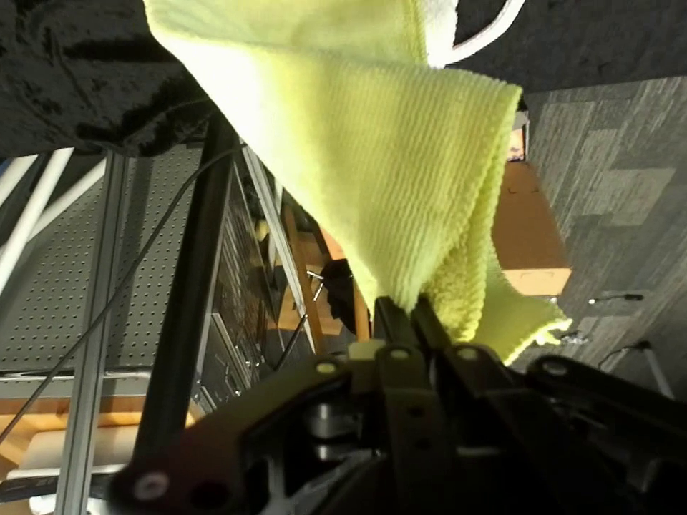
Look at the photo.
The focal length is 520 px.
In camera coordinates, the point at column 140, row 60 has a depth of 0.490 meters.
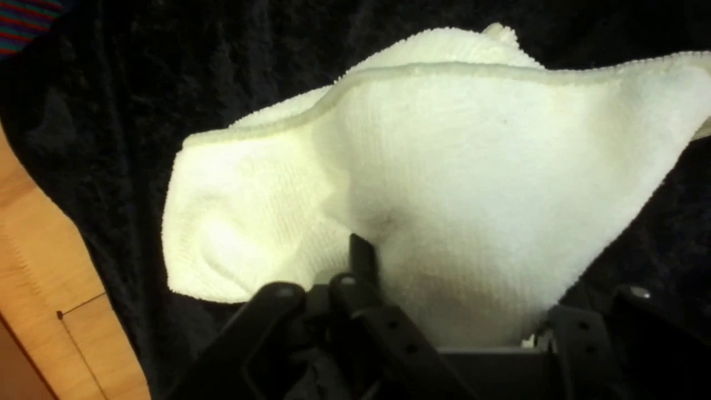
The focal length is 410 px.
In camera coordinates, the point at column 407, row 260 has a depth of 0.131 meters.
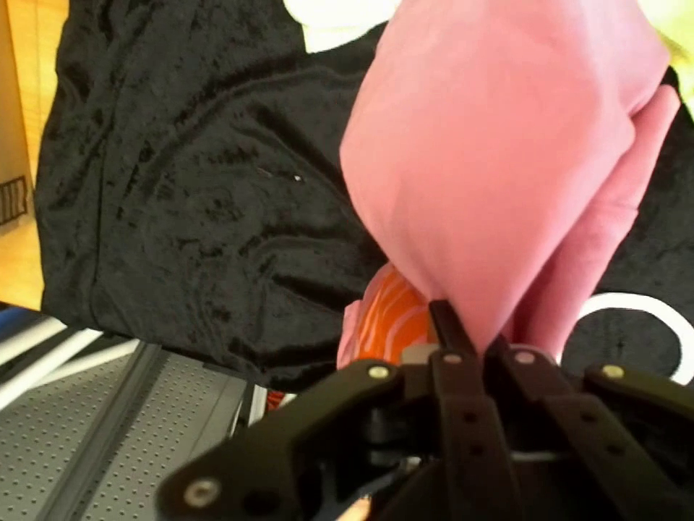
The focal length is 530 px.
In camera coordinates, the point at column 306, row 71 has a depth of 0.452 meters.
